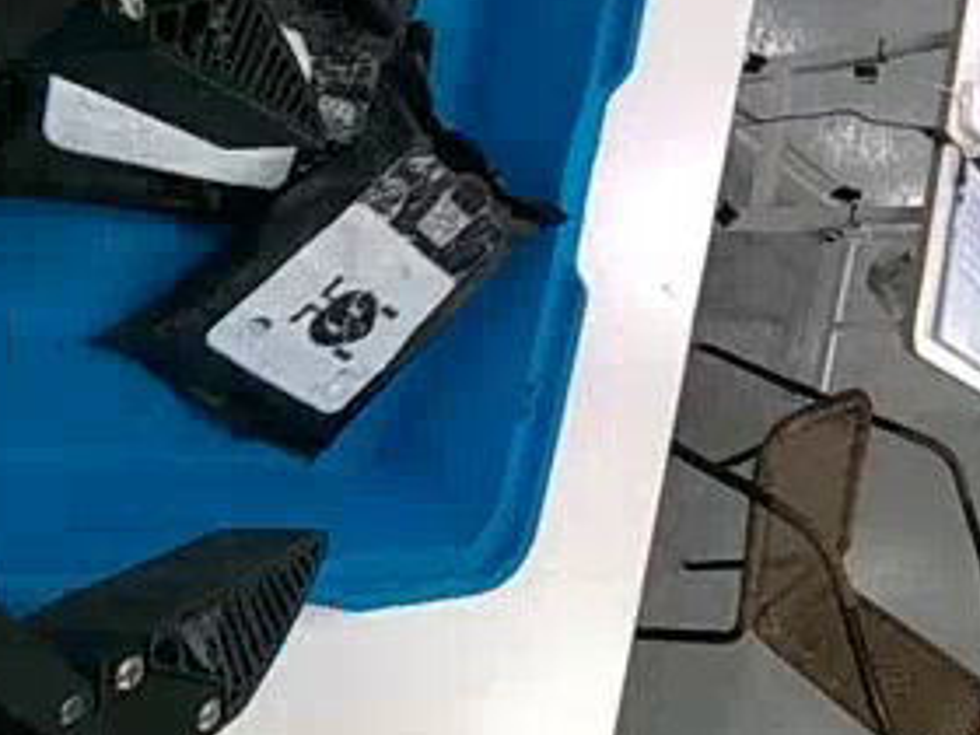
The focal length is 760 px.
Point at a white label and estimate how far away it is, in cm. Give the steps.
Position in the image: (327, 323)
Opposite edges: (267, 379), (403, 243)
Size in the image = √((403 − 267)² + (379 − 243)²) = 192 px
True size ≈ 6.4 cm
Depth = focal length × true size / size in the image = 760 × 6.4 / 192 = 25.3 cm
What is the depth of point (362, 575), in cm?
23.7
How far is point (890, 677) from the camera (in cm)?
135.6
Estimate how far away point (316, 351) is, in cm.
25.4
